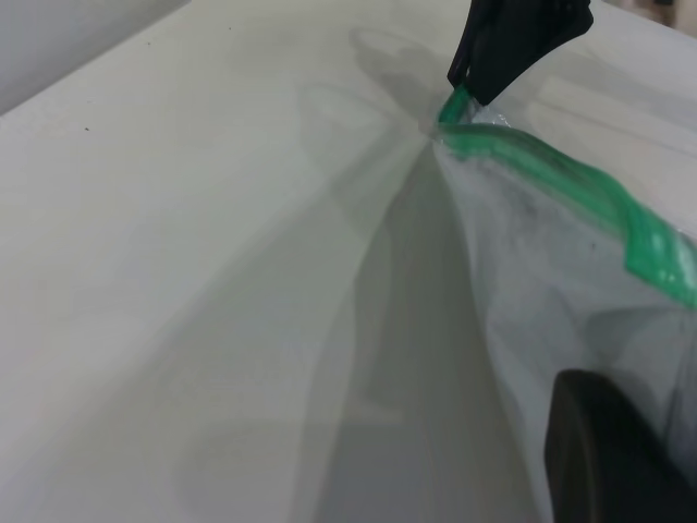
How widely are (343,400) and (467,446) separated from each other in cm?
4.5

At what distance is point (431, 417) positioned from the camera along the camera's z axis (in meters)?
0.235

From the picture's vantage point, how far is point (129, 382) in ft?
0.725

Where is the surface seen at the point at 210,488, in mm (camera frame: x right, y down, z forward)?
(-44, 66, 201)

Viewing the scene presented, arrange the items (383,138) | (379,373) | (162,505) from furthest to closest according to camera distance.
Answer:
(383,138) → (379,373) → (162,505)

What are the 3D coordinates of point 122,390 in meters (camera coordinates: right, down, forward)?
(-0.076, 0.039, 0.218)

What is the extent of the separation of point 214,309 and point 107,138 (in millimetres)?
114

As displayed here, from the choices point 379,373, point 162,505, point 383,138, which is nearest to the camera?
point 162,505

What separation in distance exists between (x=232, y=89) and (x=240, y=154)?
0.186ft

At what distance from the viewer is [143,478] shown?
199 millimetres

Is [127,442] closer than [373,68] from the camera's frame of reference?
Yes

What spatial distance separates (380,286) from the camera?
0.276m

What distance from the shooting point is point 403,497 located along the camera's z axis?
213mm

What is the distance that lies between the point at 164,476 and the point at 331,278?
0.347 feet

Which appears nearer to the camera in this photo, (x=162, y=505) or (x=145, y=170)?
(x=162, y=505)

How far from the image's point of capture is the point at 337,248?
28.8 centimetres

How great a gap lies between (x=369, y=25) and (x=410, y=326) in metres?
0.241

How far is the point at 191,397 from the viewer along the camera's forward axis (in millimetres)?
223

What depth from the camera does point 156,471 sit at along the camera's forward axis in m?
0.201

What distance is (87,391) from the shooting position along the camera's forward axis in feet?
0.705

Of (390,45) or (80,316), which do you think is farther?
(390,45)

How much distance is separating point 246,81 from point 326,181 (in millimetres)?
91

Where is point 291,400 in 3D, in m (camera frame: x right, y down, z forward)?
(-0.022, 0.045, 0.231)
